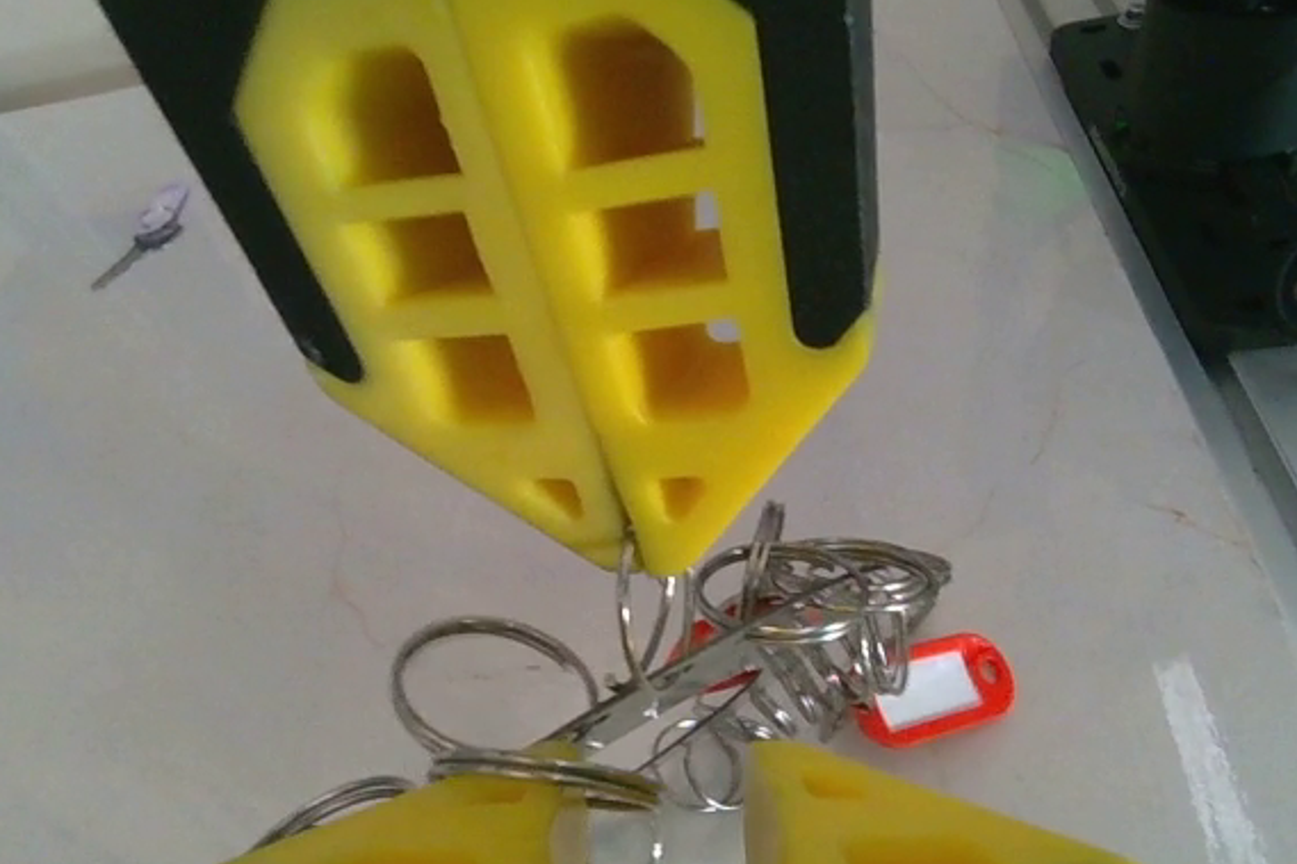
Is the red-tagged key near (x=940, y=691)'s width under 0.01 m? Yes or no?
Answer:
no
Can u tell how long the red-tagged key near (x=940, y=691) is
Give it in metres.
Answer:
0.036 m
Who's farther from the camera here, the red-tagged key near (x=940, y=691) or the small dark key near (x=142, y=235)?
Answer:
the small dark key
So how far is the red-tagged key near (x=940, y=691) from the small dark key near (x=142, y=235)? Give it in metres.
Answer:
0.452 m
